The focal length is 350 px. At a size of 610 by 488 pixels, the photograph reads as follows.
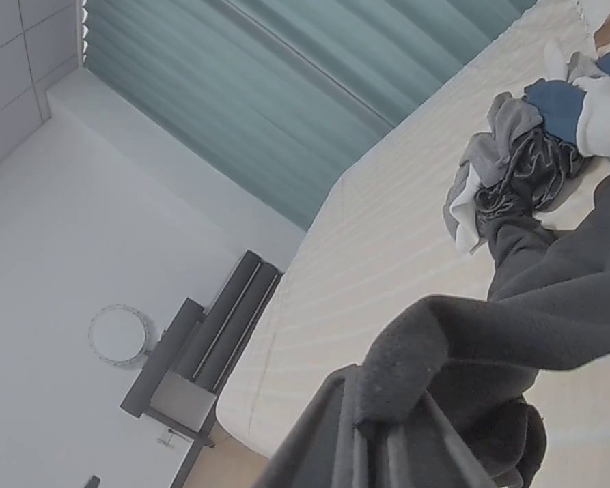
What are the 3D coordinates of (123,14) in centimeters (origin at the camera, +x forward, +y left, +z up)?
(223.8, 145.9, 166.9)

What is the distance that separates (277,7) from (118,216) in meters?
2.40

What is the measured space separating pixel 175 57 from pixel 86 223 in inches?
67.17

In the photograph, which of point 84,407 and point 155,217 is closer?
point 84,407

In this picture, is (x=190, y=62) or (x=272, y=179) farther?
(x=272, y=179)

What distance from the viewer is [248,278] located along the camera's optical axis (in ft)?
10.47

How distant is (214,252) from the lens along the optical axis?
11.299 ft

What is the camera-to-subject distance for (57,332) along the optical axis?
2730 mm

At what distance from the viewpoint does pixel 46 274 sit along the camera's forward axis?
2.81m

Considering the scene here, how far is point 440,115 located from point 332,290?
72.0 centimetres

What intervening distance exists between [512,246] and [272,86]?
2150 millimetres

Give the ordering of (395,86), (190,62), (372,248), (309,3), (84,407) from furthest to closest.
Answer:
(84,407) > (190,62) > (395,86) > (309,3) > (372,248)

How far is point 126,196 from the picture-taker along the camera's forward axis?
324.2 cm

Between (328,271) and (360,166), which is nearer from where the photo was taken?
(328,271)

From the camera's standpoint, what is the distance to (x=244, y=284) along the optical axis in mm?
3158

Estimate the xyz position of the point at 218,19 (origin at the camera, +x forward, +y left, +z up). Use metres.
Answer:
(1.944, 0.589, 1.377)

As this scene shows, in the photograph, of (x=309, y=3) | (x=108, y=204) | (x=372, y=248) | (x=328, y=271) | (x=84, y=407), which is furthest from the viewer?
(x=108, y=204)

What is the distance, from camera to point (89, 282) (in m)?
2.94

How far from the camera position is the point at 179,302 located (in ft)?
10.50

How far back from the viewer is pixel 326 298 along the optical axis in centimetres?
109.6

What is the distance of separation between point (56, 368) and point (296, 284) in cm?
250.8

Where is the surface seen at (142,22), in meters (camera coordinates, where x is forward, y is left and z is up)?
(2.226, 1.267, 1.571)

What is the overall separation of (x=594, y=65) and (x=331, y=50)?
1.65 metres
